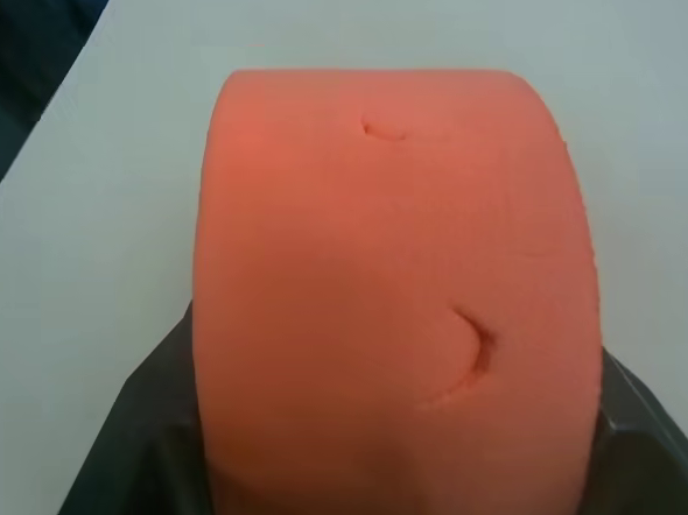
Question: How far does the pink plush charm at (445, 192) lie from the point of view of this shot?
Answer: This photo doesn't show any pink plush charm.

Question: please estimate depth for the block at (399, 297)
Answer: 5.7 centimeters

